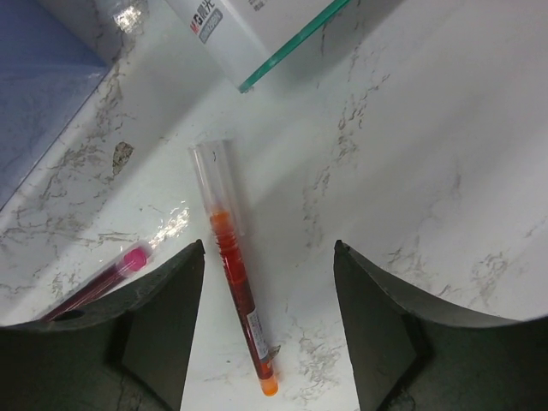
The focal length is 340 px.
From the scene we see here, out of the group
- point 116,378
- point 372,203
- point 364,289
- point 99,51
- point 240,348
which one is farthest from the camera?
point 240,348

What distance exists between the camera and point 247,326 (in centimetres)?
16.7

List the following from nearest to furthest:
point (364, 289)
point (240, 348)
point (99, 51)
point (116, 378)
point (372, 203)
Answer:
point (116, 378)
point (364, 289)
point (99, 51)
point (372, 203)
point (240, 348)

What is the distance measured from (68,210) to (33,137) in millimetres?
34

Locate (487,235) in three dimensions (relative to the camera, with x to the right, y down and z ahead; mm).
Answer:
(106, 14, 163)

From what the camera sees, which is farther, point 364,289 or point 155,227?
point 155,227

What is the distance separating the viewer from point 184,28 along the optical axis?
127 millimetres

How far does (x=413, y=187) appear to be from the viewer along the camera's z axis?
0.153 meters

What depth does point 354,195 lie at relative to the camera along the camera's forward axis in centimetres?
15.3

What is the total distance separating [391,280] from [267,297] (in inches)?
3.31

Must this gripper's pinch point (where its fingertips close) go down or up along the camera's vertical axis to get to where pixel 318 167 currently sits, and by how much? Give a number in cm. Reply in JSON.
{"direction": "up", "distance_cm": 3.8}

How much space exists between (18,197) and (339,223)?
0.480 ft

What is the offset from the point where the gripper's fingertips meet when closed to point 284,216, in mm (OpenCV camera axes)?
(8, -16, 7)

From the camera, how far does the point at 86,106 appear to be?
0.446 ft

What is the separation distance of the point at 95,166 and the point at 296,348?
0.138m

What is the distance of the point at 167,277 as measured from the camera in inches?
4.06

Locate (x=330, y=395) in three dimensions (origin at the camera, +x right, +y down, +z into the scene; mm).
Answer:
(35, 112, 198)

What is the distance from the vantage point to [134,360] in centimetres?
7.6

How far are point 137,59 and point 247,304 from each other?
0.388ft

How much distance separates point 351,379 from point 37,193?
0.191 meters

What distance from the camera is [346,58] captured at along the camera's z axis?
0.133 metres

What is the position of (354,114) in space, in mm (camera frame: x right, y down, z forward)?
(35, -39, 141)

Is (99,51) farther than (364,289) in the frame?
Yes

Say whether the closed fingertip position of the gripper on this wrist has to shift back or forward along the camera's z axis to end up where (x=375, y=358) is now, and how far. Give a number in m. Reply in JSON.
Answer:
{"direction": "back", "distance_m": 0.057}

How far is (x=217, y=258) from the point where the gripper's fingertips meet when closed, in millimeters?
28

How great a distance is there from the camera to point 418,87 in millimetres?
137

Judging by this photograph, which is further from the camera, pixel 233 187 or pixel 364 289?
pixel 233 187
